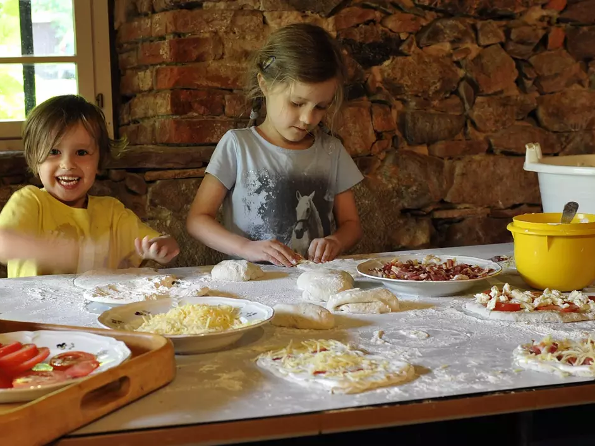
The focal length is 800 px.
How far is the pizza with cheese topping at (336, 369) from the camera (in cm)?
107.1
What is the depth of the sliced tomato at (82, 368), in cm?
101.3
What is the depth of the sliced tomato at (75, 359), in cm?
105.8
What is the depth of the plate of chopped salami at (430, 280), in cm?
160.4
